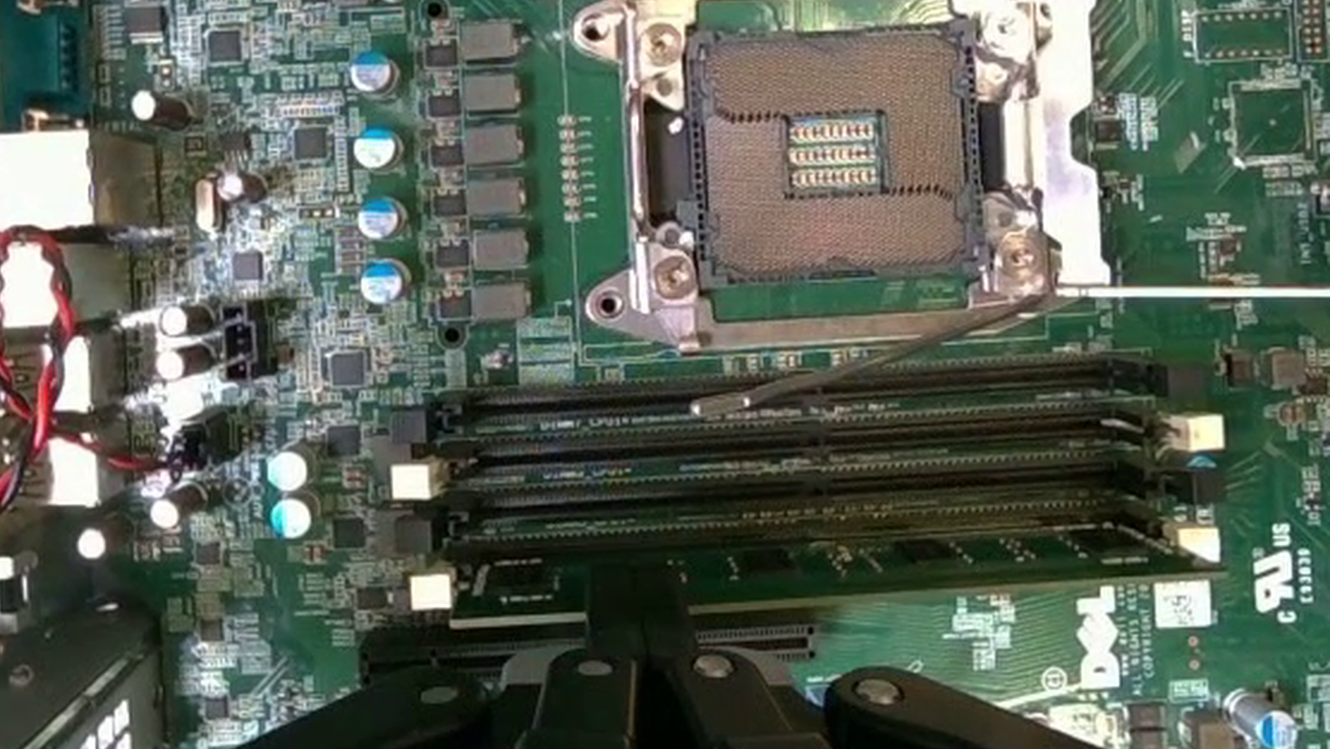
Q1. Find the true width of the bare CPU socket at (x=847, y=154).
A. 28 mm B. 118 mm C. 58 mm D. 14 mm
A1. C

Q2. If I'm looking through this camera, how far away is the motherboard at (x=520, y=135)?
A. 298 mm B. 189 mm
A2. B

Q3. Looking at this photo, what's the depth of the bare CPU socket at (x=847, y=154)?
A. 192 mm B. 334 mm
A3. A

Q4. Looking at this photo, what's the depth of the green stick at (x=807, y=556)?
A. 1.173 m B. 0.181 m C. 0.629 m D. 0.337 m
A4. B

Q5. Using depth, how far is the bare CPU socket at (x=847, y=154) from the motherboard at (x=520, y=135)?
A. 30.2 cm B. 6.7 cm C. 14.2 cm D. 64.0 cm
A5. B

